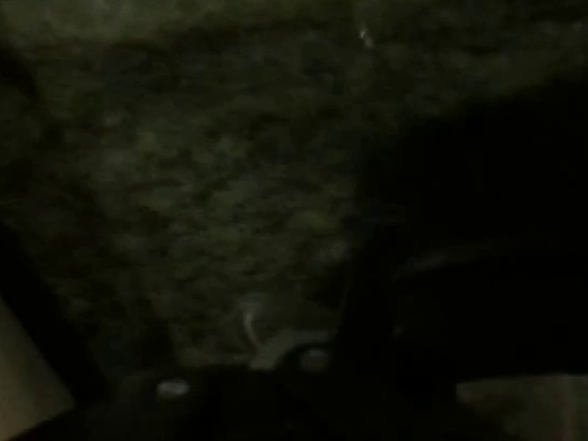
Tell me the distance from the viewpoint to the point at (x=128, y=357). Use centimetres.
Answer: Around 24.6 centimetres.
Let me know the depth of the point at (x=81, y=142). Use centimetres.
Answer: Around 19.0 centimetres.
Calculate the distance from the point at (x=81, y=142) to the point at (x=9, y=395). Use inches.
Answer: Around 2.9 inches.
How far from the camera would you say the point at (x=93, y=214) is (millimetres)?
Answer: Around 206 millimetres.
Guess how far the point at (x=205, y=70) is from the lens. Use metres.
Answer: Around 0.169 metres.
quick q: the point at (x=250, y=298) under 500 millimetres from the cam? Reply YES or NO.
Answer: YES.
